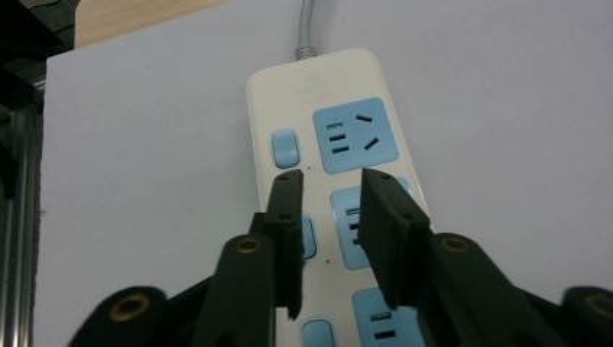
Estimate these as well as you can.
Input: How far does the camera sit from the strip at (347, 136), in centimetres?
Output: approx. 14.6 cm
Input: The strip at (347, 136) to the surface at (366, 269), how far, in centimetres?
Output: approx. 6.0 cm
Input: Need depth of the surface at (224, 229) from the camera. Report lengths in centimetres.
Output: approx. 16.9 cm
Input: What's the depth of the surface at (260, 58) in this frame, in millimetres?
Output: approx. 207 mm
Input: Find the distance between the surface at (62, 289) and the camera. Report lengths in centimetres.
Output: approx. 16.9 cm
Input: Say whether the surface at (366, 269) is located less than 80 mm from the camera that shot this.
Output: nope
